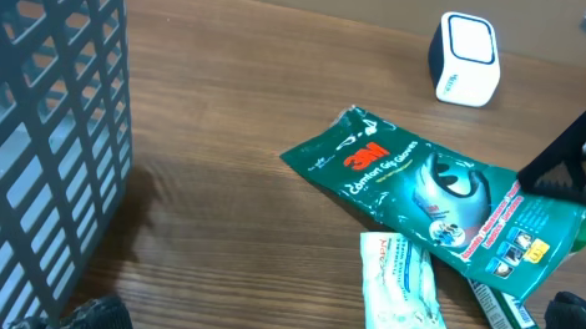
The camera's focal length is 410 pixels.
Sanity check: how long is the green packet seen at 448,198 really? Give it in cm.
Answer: Roughly 29.3 cm at its longest.
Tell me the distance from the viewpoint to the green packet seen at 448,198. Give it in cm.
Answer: Approximately 40.3 cm.
